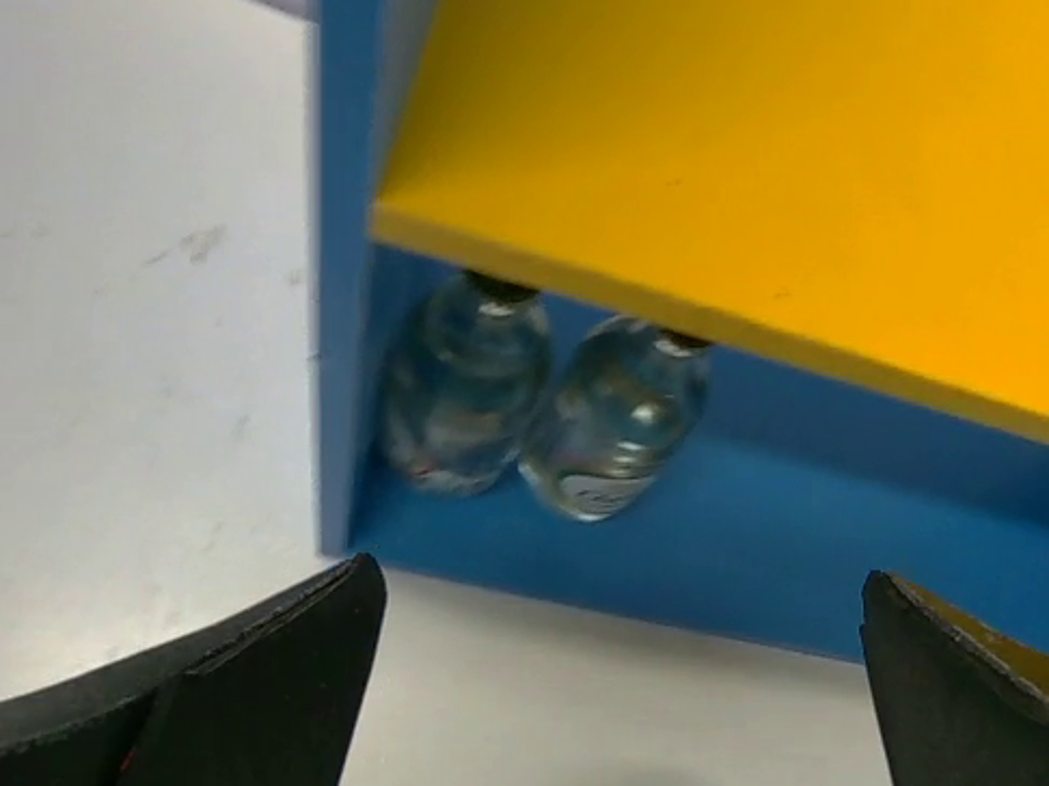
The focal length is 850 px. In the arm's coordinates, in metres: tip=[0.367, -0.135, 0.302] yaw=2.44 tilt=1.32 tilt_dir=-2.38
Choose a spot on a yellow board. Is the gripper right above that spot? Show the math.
Yellow board: at (989, 193)
Where the gripper would land: (411, 752)
Error right in the picture ≈ 0.112 m
Error up in the picture ≈ 0.134 m
Picture right, in the arm's axes = (cos(yaw), sin(yaw)) = (cos(2.44), sin(2.44)) = (-0.764, 0.645)
Picture up, in the arm's axes = (-sin(yaw), cos(yaw)) = (-0.645, -0.764)
Move = error right × picture right + error up × picture up = 0.112 × (-0.764, 0.645) + 0.134 × (-0.645, -0.764) = (-0.172, -0.030) m
Target = tip + move = (0.367, -0.135) + (-0.172, -0.030) = (0.195, -0.165) m
Distance to move = √((-0.172)² + (-0.030)²) = 0.175 m
Lined up (within 0.02 m)? 0.175 ≥ 0.02, so no
